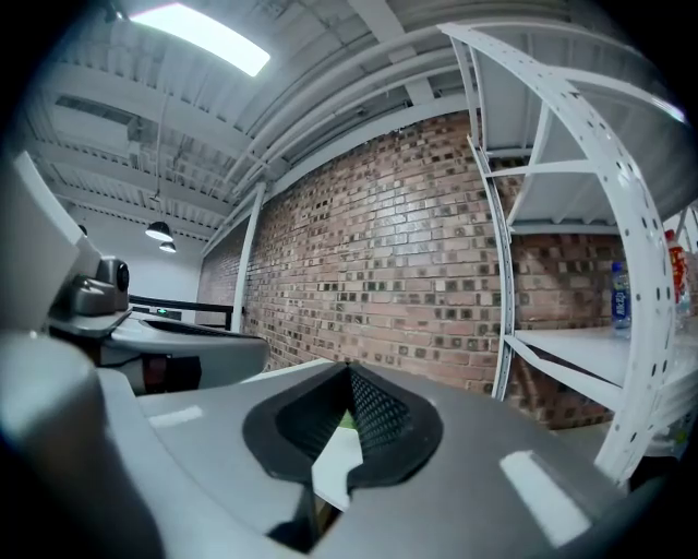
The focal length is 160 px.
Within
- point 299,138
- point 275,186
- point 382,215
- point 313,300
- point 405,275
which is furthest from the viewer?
point 275,186

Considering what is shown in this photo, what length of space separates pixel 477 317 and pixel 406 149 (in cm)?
106.2

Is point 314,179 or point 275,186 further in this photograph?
point 275,186

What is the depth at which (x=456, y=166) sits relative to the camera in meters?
0.683

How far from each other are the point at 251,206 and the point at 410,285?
270.8cm

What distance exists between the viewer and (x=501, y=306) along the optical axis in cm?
51.7

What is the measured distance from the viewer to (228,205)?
2.822 meters

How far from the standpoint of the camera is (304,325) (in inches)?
44.08

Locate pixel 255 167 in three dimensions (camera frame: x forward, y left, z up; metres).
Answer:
(1.611, 1.166, 1.386)

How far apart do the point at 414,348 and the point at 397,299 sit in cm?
24.4

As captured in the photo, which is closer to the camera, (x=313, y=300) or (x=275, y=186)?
(x=313, y=300)

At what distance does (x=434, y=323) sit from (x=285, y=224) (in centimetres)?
152.4

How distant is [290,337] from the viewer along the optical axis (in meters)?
1.196

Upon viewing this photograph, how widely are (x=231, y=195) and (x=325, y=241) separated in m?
2.898

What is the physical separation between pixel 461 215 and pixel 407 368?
757 mm

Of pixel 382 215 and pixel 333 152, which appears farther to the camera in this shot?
pixel 333 152

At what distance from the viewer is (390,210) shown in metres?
0.877

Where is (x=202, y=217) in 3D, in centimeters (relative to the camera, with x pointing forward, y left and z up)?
(304.1, 361.5, 153.4)

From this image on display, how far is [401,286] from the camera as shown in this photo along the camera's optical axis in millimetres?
777

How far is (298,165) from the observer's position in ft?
5.444

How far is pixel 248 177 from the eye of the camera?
179.0 cm

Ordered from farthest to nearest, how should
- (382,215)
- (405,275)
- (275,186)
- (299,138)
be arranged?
(275,186)
(299,138)
(382,215)
(405,275)

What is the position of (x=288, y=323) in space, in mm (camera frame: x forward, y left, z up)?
(1233, 496, -339)
